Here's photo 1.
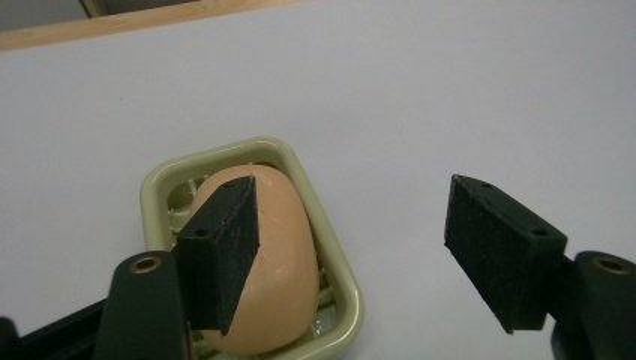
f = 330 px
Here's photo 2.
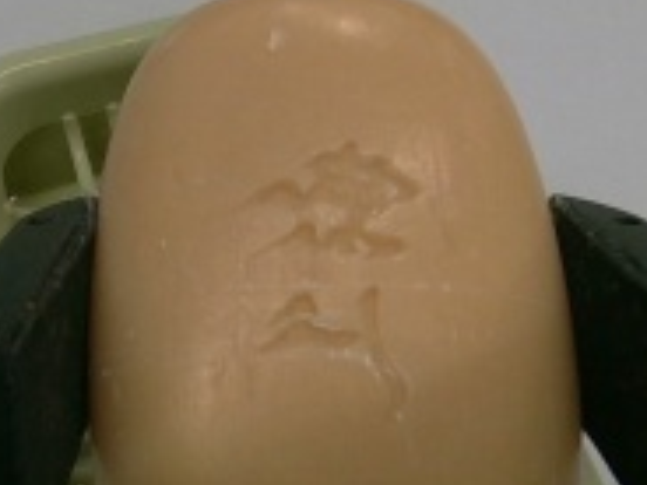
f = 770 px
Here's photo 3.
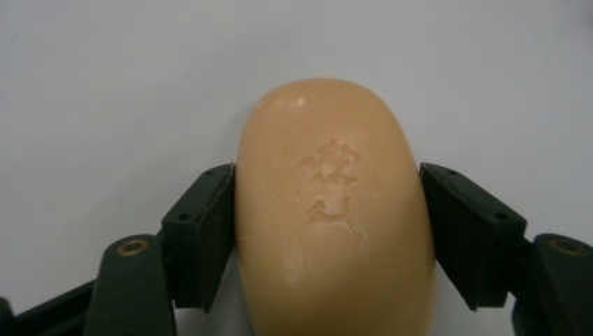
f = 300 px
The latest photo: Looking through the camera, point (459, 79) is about 5.3 inches away.
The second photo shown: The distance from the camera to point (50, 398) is 2.9 inches.
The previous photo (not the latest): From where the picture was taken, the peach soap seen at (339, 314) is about 3.0 inches away.
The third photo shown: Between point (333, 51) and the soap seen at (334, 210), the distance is 3.6 inches.
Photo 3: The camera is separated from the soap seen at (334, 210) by 2.9 inches.
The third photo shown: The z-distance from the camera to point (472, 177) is 4.6 inches.
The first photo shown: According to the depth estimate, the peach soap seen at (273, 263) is 5.4 inches from the camera.
